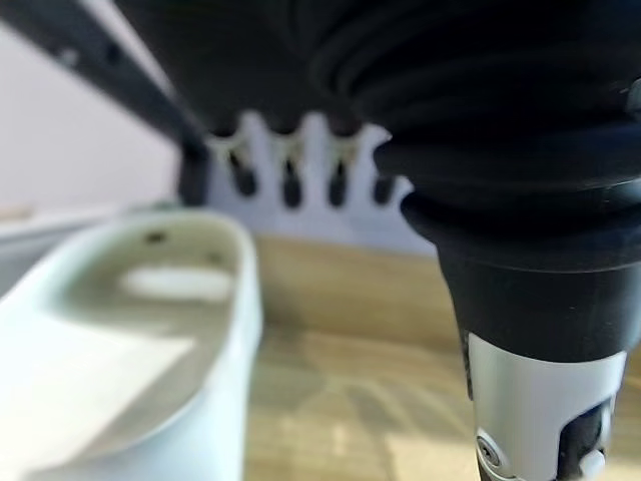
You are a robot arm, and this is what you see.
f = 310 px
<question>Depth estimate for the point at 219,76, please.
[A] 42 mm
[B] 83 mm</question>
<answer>B</answer>
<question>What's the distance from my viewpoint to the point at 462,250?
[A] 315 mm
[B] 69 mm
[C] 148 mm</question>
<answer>B</answer>
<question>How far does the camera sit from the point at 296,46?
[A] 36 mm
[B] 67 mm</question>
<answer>B</answer>
